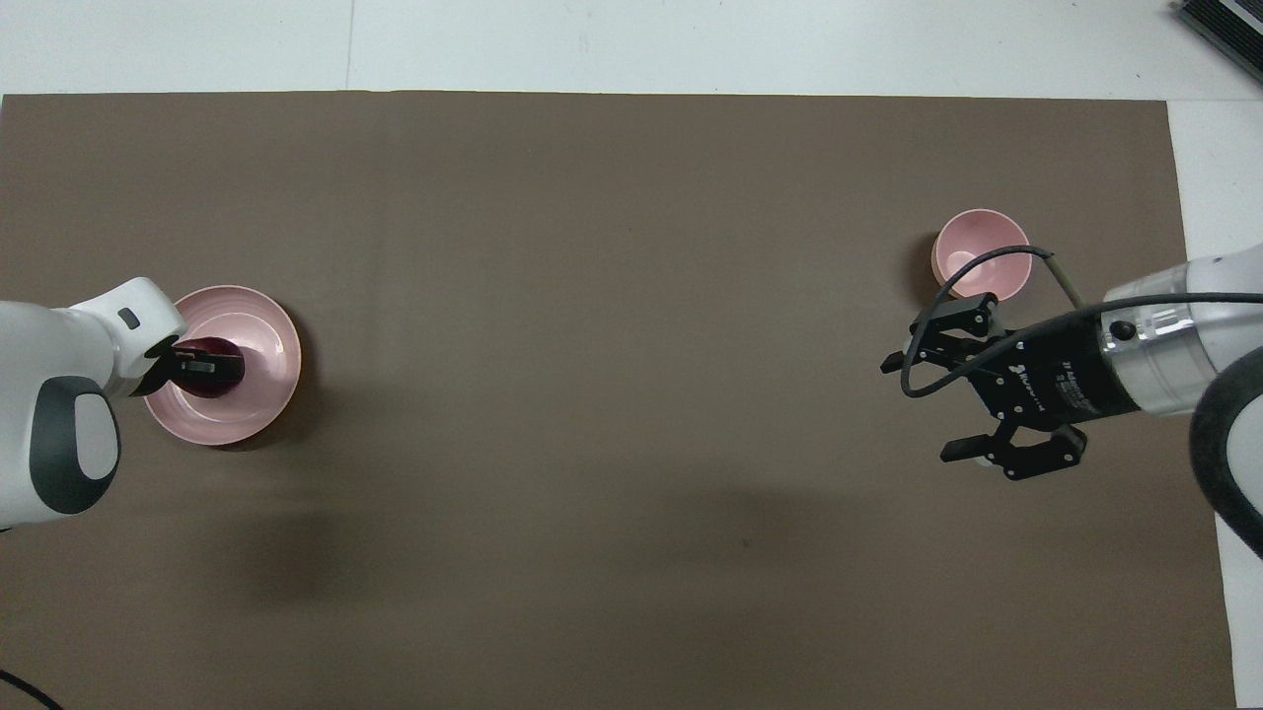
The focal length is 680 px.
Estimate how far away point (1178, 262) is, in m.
0.90
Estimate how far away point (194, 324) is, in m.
0.87
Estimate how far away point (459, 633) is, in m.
0.83
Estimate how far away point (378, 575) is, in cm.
83.9
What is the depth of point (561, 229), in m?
0.90
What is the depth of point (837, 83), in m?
0.94
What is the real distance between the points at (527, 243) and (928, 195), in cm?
54.5
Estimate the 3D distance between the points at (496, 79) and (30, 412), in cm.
65.5
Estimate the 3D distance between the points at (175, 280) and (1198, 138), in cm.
139.4
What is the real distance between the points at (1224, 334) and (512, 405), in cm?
69.7
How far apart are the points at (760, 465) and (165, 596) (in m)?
0.75
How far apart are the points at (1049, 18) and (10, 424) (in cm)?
126.6
